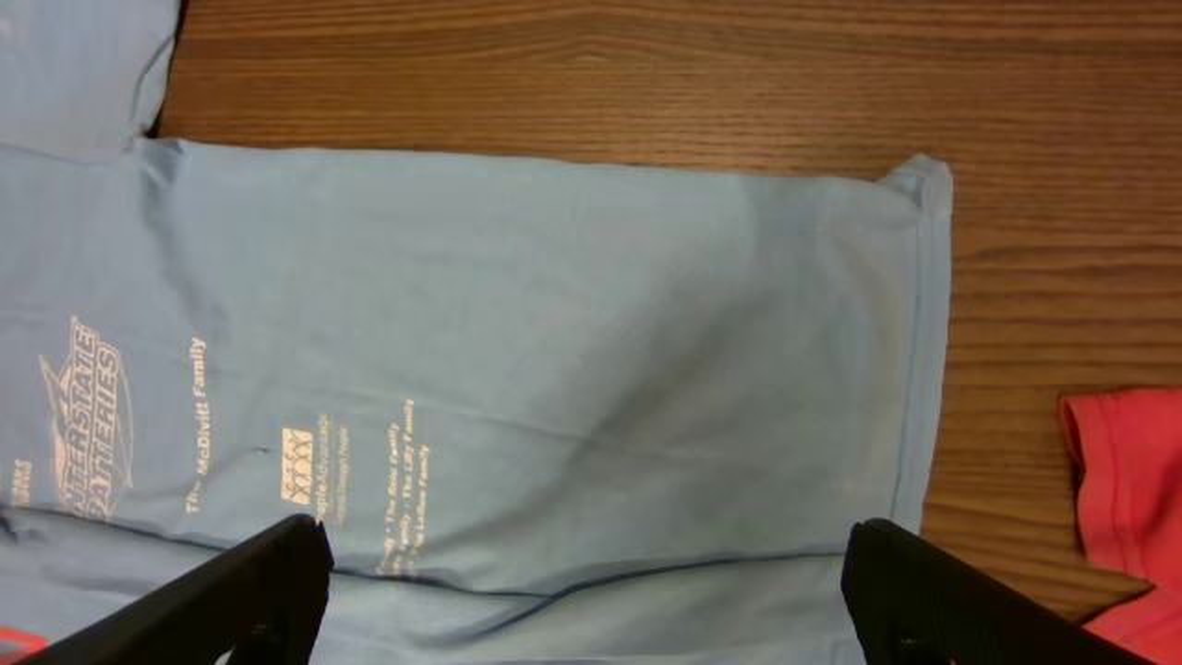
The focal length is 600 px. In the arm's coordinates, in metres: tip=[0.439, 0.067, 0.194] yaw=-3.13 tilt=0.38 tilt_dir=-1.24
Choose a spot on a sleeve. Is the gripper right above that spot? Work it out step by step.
Sleeve: pixel (84, 48)
Where the gripper would land: (639, 374)
Gap right in the picture ≈ -0.309 m
Gap up in the picture ≈ 0.174 m
Picture right, in the arm's axes = (cos(yaw), sin(yaw)) = (cos(-3.13), sin(-3.13)) = (-1.000, -0.012)
Picture up, in the arm's axes = (-sin(yaw), cos(yaw)) = (0.012, -1.000)
Move = gap right × picture right + gap up × picture up = -0.309 × (-1.000, -0.012) + 0.174 × (0.012, -1.000) = (0.311, -0.170) m
Target = tip + move = (0.439, 0.067) + (0.311, -0.170) = (0.750, -0.103) m
Length of the move = √(0.311² + (-0.170)²) = 0.354 m
Lined up (within 0.02 m)? 0.354 ≥ 0.02, so no
